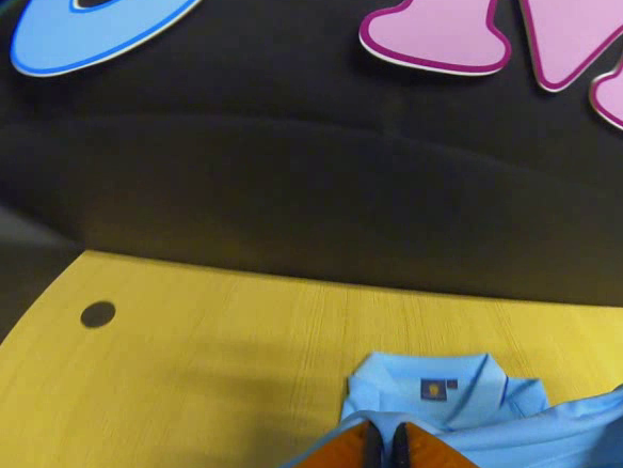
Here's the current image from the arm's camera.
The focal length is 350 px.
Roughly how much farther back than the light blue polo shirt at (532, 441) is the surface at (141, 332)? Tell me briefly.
by 25.7 centimeters

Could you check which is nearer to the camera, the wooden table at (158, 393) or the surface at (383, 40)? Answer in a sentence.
The surface at (383, 40) is in front.

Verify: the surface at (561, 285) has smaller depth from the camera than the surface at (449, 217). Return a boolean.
False

